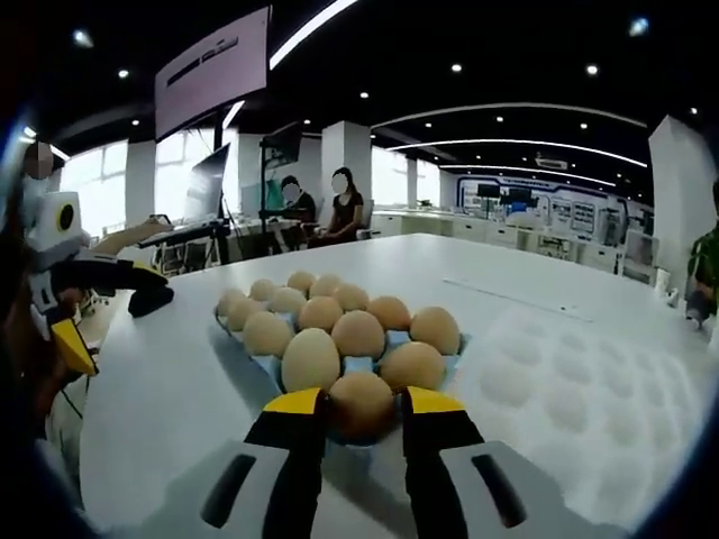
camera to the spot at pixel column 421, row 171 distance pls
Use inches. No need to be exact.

roughly 224 in

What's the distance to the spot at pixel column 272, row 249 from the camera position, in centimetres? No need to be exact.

roughly 219 cm

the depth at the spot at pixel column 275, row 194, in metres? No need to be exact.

roughly 1.68 m

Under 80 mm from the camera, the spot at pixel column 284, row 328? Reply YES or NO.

NO

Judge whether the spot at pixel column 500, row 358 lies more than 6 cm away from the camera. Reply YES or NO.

YES

